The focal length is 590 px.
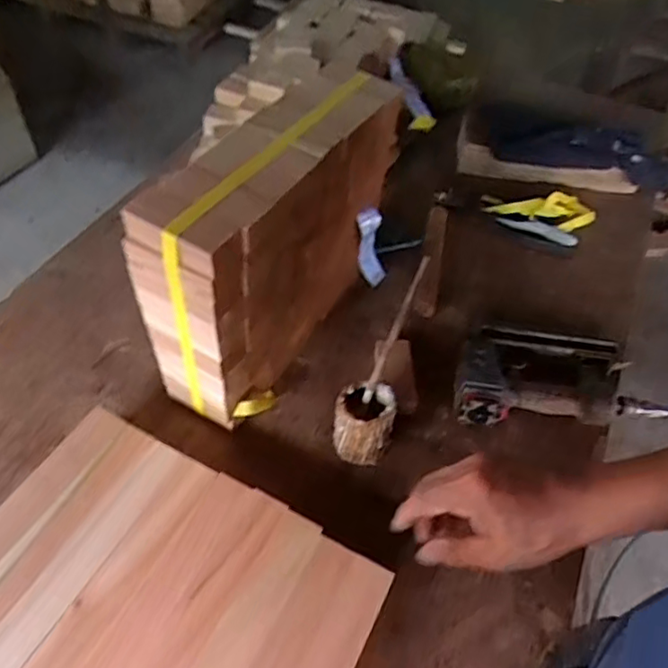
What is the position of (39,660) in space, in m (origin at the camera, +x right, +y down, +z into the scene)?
(-0.263, 0.291, 0.523)

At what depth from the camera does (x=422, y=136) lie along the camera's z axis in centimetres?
124.4

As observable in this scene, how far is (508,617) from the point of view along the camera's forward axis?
0.61 meters

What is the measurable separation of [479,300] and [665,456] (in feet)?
1.54

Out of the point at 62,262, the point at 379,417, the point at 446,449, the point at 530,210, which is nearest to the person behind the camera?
the point at 379,417

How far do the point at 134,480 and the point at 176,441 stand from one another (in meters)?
0.09

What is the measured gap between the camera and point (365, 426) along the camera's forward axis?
0.66 meters

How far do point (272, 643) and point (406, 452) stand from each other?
295mm

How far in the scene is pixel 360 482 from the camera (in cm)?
70.6

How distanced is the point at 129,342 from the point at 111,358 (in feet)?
0.11

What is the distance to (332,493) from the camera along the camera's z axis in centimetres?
71.0

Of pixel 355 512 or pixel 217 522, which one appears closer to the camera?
pixel 217 522

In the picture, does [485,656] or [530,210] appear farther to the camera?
[530,210]

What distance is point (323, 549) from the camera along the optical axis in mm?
587

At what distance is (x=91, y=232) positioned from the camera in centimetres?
93.8

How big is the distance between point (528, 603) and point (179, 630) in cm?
35.6

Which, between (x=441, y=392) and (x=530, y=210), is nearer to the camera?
(x=441, y=392)

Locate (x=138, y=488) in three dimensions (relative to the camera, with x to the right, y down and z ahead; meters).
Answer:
(-0.221, 0.175, 0.664)

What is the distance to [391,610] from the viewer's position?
607mm

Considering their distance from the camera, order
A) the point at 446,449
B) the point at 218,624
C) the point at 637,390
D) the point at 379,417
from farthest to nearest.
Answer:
the point at 637,390 > the point at 446,449 > the point at 379,417 > the point at 218,624

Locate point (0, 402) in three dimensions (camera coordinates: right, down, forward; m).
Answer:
(-0.425, 0.087, 0.748)

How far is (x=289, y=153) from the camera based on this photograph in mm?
582

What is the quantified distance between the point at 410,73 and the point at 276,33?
33.4 cm
